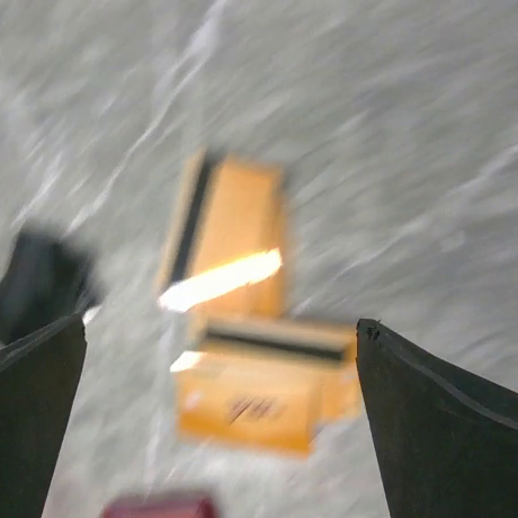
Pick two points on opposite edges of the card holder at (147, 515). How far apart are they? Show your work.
Real size ≈ 7.8 cm
Edges: (103, 515), (219, 515)
Apparent size = 219 - 103 = 116 px
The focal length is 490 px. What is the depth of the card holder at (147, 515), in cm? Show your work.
Depth = focal length × real size / apparent size = 490 × 7.8 / 116 = 32.9 cm
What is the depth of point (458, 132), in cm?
25.6
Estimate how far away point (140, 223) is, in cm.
31.4
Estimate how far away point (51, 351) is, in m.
0.125
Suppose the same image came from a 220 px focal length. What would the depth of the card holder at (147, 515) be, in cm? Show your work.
Depth = focal length × real size / apparent size = 220 × 7.8 / 116 = 14.8 cm
